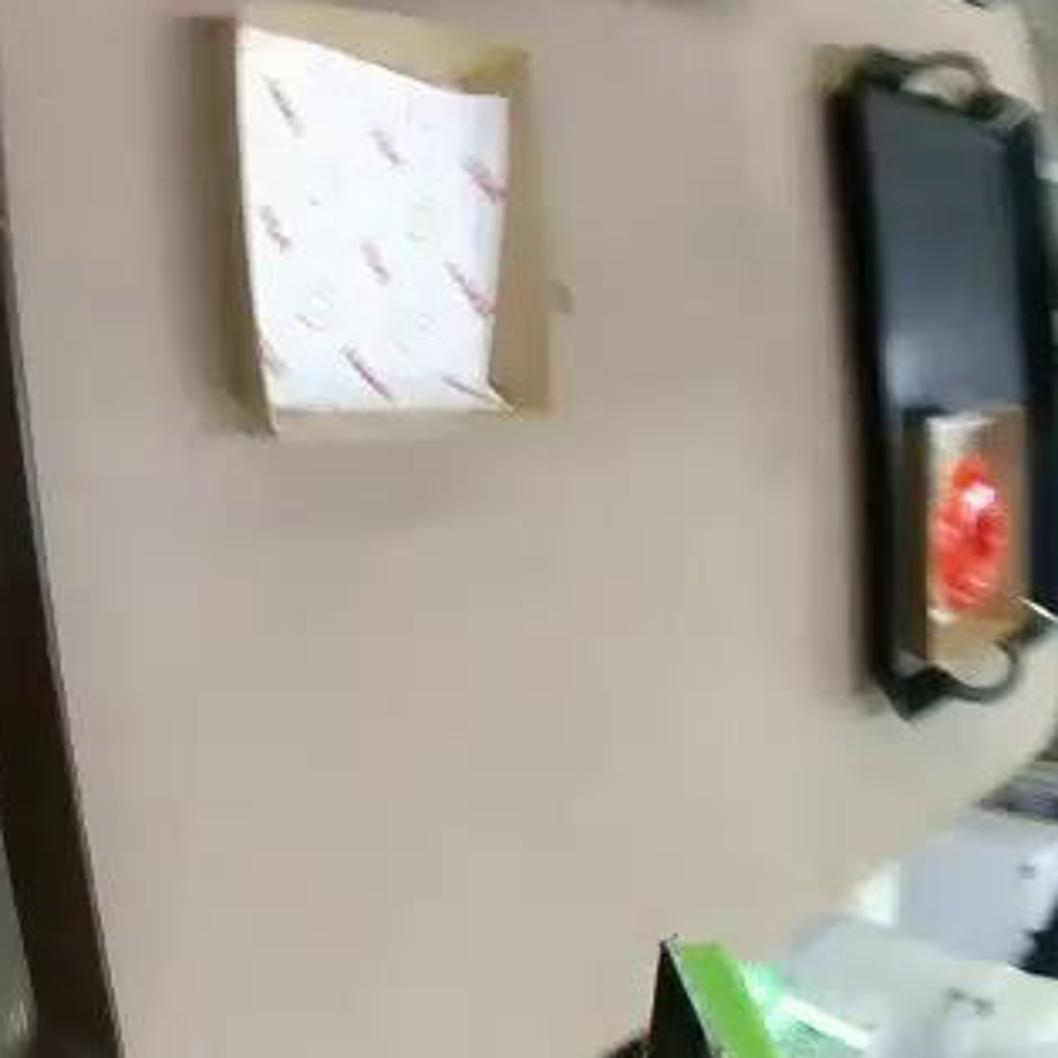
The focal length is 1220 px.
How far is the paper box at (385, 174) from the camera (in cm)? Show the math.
Real size ≈ 15.2 cm
Opposite edges: (380, 14), (394, 432)
Apparent size = sqrt((394 - 380)^2 + (432 - 14)^2) = 418 px
Distance from the camera = focal length * real size / apparent size = 1220 * 15.2 / 418 = 44.4 cm
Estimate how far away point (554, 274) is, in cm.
49.1
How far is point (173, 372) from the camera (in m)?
0.39
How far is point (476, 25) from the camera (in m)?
0.46
